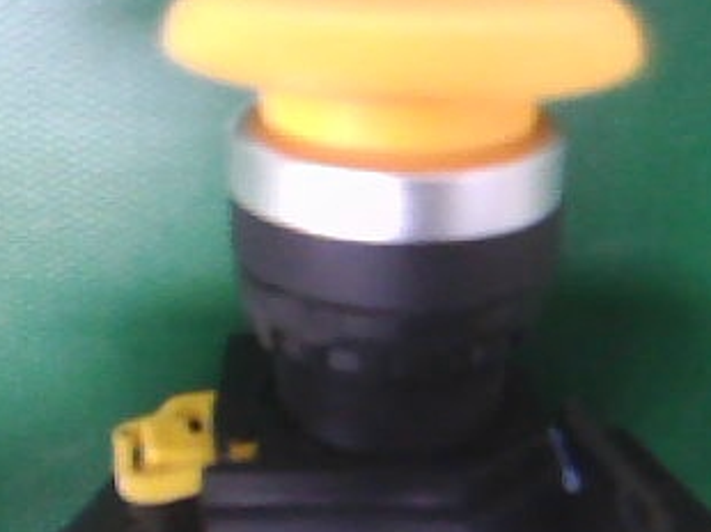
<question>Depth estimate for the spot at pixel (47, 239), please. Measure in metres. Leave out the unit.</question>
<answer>0.124</answer>
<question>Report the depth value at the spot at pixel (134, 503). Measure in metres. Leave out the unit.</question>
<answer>0.103</answer>
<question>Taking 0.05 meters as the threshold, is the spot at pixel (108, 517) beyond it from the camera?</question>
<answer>yes</answer>
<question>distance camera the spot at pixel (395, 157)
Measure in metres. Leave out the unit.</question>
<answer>0.095</answer>
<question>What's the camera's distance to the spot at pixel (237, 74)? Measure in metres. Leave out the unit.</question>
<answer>0.096</answer>
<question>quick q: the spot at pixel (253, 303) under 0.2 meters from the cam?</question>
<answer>yes</answer>
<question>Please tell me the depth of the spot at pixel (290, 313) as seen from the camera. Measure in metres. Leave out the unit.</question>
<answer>0.101</answer>
